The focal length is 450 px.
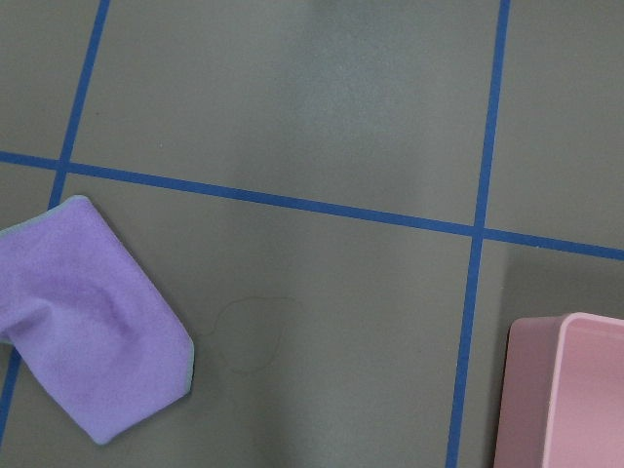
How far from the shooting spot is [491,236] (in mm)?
425

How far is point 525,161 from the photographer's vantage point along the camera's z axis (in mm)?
434

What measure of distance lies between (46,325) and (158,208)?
13.6cm

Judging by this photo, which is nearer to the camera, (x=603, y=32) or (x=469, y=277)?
(x=469, y=277)

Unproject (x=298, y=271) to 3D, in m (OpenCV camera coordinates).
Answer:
(-0.013, 0.036, 0.420)

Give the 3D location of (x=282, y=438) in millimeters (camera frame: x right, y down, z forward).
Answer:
(-28, 183, 402)

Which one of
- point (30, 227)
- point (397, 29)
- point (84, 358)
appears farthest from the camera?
point (397, 29)

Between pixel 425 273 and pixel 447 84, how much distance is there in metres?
0.188

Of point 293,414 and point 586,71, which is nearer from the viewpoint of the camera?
point 293,414

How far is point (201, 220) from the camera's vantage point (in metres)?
0.425

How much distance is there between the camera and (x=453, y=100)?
0.442 meters

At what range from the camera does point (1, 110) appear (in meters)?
0.438

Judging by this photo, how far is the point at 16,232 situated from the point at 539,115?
20.14 inches

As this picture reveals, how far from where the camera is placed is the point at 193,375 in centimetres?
40.8

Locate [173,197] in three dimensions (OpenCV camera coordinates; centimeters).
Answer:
(-13.3, -3.3, 42.8)

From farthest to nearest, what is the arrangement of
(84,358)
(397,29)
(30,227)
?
(397,29), (30,227), (84,358)

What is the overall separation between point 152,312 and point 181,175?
130 millimetres

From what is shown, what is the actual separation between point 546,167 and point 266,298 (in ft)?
0.969

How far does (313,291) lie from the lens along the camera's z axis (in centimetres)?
41.8

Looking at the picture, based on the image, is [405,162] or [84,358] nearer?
[84,358]

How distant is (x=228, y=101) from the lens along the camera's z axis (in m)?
0.440

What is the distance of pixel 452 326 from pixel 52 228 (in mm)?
373

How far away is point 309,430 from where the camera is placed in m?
0.402
